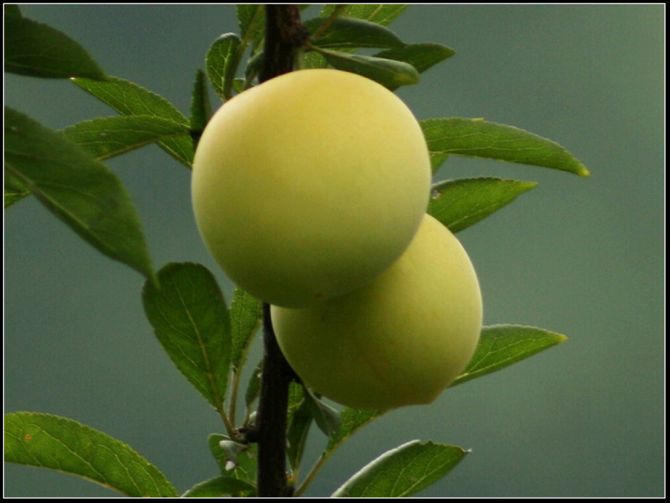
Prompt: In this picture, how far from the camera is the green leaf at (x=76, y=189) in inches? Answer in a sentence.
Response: The camera sees the green leaf at (x=76, y=189) at a depth of 8.5 inches.

